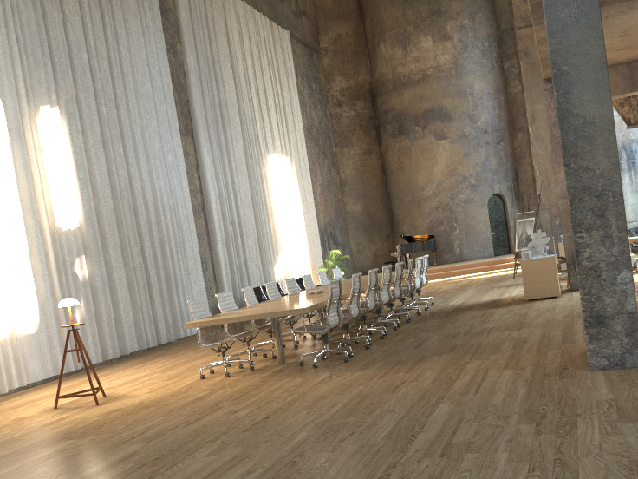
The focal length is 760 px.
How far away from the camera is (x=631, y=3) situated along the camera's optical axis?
9634mm

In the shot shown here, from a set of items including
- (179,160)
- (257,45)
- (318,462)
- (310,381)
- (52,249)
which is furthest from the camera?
(257,45)

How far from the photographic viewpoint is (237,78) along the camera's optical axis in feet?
68.0

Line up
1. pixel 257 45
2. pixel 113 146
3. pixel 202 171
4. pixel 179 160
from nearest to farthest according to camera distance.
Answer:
pixel 113 146 < pixel 179 160 < pixel 202 171 < pixel 257 45

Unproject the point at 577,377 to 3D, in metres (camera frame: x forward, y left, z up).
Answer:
(6.25, -2.18, -1.15)

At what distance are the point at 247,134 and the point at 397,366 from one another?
13.5 metres

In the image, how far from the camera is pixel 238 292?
736 inches

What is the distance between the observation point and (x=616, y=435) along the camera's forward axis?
442cm

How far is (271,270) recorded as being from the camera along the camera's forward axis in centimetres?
2108

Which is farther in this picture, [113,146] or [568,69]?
[113,146]

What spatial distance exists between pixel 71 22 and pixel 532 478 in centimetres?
1264

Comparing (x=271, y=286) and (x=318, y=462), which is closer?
(x=318, y=462)

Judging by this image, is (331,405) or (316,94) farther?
(316,94)

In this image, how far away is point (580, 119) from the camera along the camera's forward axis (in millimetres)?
6403

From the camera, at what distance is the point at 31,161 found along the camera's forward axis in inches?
490

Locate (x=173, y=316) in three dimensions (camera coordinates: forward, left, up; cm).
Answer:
(1570, 298, -158)

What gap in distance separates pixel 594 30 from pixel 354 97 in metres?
23.7

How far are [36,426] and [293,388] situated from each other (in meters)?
2.74

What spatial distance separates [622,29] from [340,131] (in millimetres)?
18799

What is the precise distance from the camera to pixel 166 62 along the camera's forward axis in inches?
680

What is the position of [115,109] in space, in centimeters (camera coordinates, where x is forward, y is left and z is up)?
(1495, 385, 244)

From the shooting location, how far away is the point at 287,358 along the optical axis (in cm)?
1040

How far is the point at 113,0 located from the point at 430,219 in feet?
50.8
